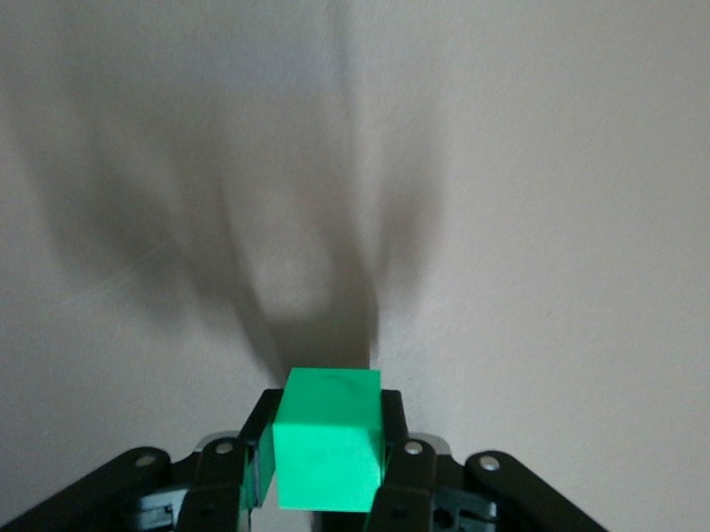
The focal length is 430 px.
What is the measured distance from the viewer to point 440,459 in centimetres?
11.9

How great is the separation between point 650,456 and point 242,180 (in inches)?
9.53

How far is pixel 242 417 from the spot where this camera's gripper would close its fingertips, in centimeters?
5.0

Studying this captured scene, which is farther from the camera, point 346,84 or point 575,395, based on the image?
point 575,395

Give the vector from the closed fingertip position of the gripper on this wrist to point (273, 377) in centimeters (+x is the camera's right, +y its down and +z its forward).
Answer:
(-2.6, -1.6, 2.1)

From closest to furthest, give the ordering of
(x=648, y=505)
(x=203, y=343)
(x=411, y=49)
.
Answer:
1. (x=411, y=49)
2. (x=203, y=343)
3. (x=648, y=505)

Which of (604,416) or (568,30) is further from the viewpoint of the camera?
(604,416)

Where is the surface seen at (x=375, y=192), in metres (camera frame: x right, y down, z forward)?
(0.006, -0.029, 0.161)

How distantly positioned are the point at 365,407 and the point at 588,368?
4.70 inches

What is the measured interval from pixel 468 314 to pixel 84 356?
160 millimetres

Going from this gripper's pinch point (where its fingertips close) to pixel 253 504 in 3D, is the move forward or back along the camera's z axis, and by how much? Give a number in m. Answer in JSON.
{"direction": "back", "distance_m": 0.040}

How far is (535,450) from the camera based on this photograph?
213 millimetres

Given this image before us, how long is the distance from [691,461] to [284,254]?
0.778ft

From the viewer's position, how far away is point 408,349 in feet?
0.612

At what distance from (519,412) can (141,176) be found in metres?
0.192

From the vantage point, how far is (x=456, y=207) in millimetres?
166

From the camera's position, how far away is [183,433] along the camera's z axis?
19.1 cm

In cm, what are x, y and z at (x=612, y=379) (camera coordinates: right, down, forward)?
(12.1, 5.2, 20.3)

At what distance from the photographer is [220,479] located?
3.96 inches

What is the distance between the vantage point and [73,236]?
0.514 feet

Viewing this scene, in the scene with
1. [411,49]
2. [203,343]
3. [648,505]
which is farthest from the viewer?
[648,505]

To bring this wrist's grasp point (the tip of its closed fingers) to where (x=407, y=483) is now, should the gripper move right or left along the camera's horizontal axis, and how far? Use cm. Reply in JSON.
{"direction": "right", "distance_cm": 2.2}

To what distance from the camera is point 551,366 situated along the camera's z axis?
19.7 centimetres

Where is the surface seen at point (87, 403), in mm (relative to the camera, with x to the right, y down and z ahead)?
(-116, 57, 182)

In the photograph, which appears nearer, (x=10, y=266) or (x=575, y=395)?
(x=10, y=266)

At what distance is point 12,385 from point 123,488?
0.117 m

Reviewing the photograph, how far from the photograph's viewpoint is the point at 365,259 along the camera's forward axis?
17.0cm
